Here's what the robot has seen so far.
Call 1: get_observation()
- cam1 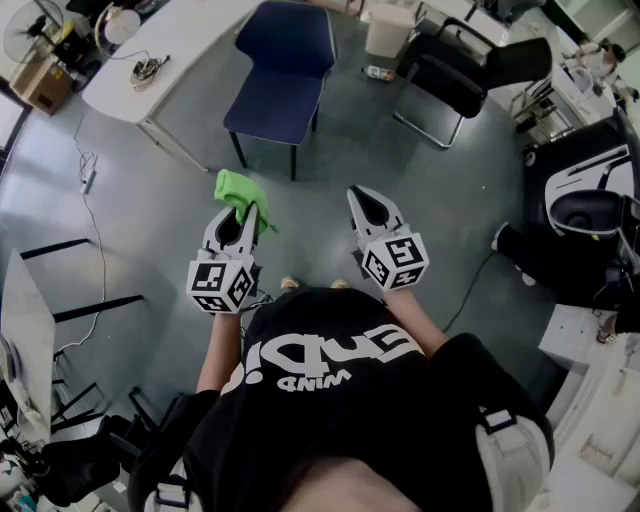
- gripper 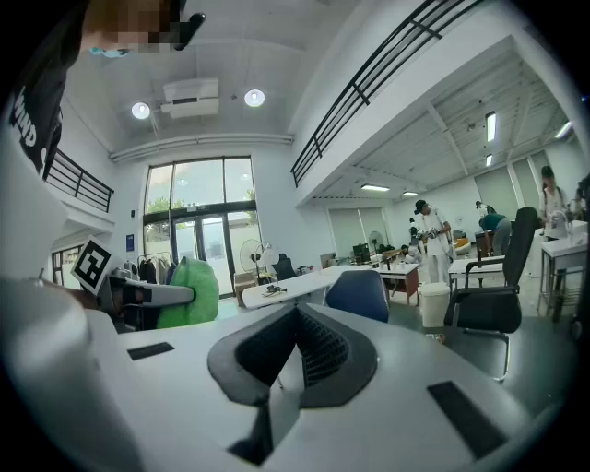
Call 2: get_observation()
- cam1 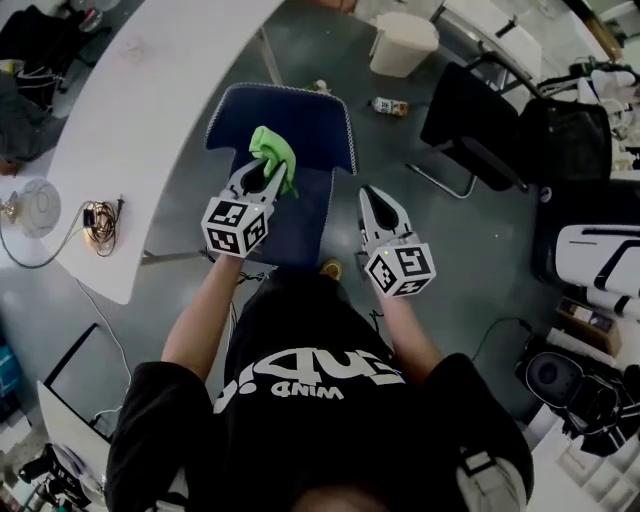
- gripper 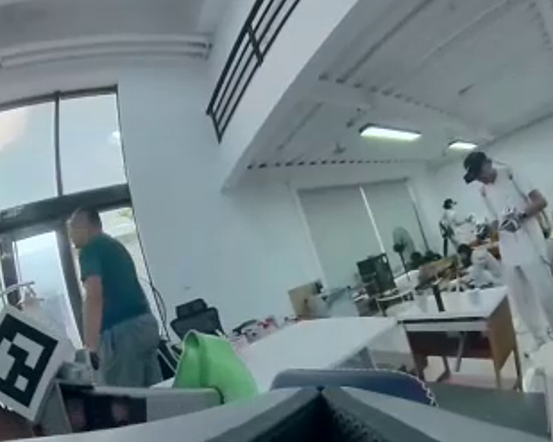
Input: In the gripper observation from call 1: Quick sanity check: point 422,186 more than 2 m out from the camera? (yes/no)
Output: yes
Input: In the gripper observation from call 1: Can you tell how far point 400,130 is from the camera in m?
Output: 1.72
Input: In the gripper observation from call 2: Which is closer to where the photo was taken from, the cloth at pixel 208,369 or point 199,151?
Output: cloth at pixel 208,369
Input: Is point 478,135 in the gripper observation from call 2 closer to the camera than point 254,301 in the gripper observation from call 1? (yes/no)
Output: no
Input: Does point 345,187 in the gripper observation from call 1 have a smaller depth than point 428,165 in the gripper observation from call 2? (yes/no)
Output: yes
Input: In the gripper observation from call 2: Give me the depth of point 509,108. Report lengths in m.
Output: 3.66
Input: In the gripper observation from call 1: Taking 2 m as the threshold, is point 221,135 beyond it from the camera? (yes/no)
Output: yes
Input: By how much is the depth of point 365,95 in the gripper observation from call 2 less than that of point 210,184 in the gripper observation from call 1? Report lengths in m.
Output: 1.12
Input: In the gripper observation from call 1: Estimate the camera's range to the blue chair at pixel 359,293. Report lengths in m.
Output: 0.81
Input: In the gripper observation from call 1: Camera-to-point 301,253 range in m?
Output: 4.29
